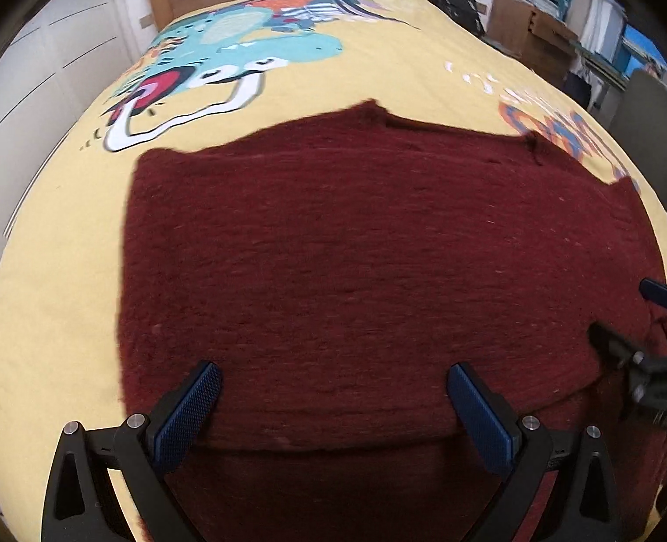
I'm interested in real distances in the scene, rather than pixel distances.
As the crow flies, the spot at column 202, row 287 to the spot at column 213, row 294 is 0.007 meters.
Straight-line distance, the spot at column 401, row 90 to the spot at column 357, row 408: 0.298 meters.
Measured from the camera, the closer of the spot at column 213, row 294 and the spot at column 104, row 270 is the spot at column 213, row 294.
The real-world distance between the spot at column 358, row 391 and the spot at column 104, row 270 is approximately 0.186 meters.
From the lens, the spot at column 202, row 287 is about 0.120 meters away.
